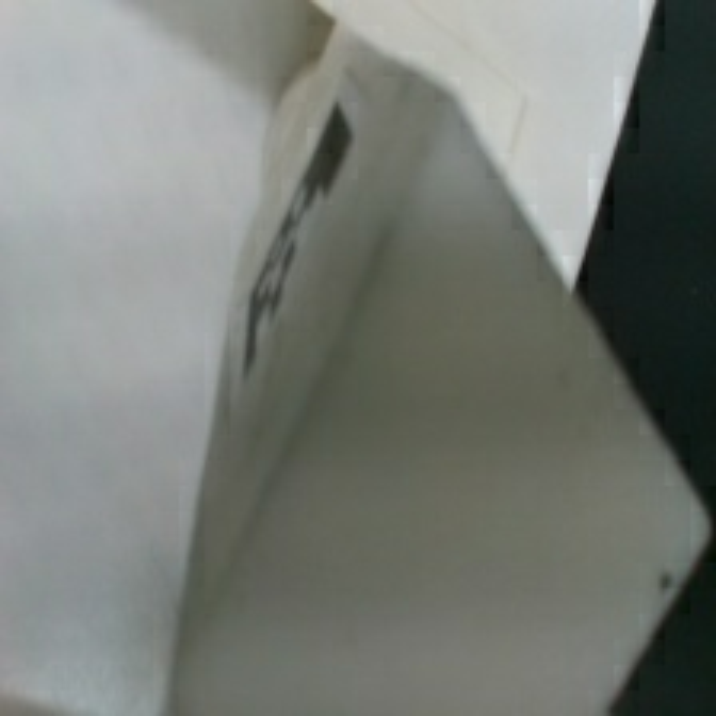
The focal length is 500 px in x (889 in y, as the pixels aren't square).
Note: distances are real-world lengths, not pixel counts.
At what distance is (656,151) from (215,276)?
11.6 cm

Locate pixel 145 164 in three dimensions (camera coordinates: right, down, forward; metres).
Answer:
(-0.049, -0.024, 0.113)

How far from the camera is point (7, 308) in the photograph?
0.378 ft

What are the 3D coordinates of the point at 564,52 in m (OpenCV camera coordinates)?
(0.039, -0.033, 0.098)

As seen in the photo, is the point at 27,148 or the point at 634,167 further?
the point at 634,167

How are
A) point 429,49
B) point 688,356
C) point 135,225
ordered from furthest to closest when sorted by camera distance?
point 688,356
point 135,225
point 429,49

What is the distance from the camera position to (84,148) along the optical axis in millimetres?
111

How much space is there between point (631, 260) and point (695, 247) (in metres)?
0.020

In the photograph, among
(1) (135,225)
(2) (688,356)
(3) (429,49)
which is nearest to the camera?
(3) (429,49)

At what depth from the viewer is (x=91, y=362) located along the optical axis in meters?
0.121

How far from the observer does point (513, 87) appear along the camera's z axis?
0.321 feet

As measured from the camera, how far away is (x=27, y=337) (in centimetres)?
11.7

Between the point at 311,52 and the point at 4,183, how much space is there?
0.225ft

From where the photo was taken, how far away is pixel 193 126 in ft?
0.372

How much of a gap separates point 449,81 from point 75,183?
0.269 ft

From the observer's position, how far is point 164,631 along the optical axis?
141 mm

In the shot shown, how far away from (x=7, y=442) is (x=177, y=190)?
5.5 centimetres

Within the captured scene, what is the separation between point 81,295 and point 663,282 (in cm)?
15.3

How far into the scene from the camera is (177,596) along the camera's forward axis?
0.456 ft

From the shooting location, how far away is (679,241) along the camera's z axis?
142 millimetres

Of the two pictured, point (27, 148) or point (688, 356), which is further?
point (688, 356)

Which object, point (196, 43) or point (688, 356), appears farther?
point (688, 356)

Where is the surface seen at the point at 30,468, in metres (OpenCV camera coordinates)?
(-0.082, 0.016, 0.124)
